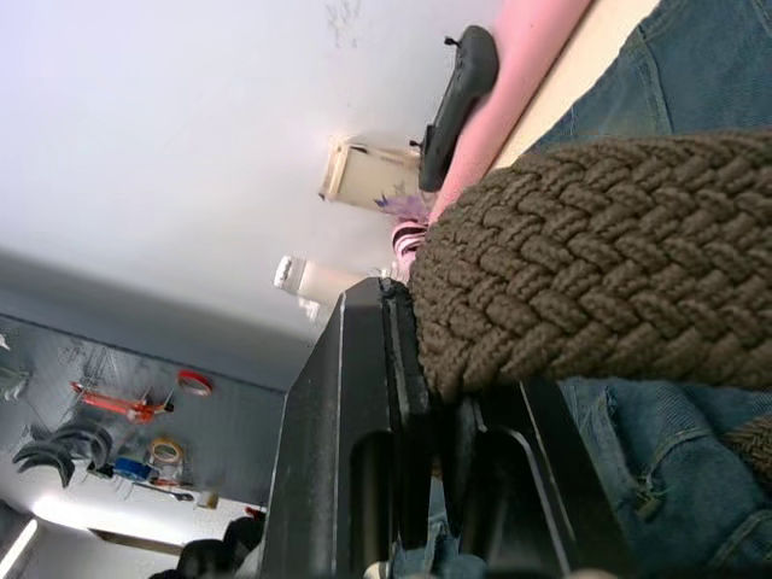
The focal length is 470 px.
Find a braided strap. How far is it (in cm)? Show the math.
Pixel: (615, 256)
Opposite edges: (588, 144), (597, 376)
Size in the image = sqrt((597 - 588)^2 + (376 - 144)^2) = 232 px
Actual size ≈ 3.1 cm
Depth = focal length * actual size / size in the image = 470 * 3.1 / 232 = 6.3 cm
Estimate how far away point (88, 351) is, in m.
1.037
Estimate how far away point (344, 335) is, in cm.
6.5
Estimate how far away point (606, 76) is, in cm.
33.3
